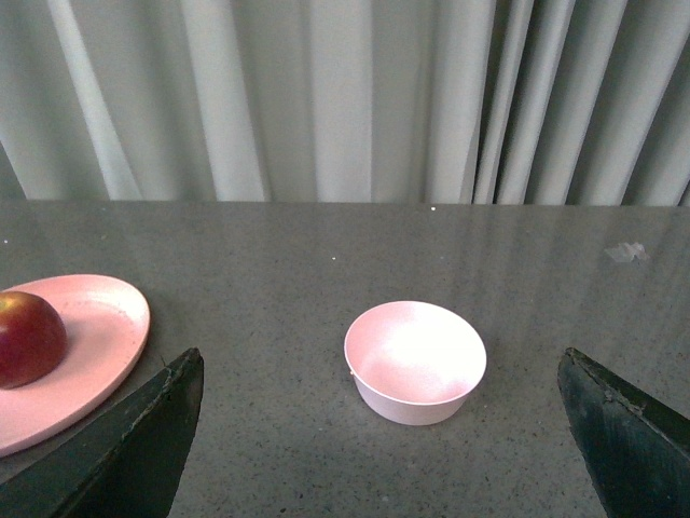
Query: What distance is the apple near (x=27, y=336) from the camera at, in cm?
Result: approx. 37 cm
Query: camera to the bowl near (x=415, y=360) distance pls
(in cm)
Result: approx. 43 cm
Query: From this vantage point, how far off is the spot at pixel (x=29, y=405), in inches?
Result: approx. 15 in
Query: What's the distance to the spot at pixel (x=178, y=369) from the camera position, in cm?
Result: approx. 9 cm
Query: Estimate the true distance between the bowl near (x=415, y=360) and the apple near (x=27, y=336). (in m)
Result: approx. 0.35 m
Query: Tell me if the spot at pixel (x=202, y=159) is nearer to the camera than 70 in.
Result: yes
